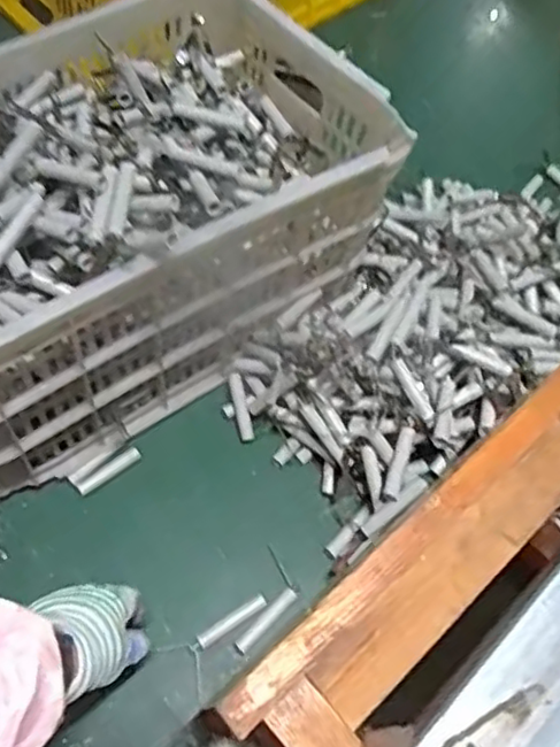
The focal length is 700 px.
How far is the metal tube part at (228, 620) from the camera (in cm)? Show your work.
Edges: (191, 649), (266, 598)
True size ≈ 8.9 cm
Apparent size = √((266 − 191)² + (649 − 598)²) = 91 px
Depth = focal length × true size / apparent size = 700 × 8.9 / 91 = 68.5 cm
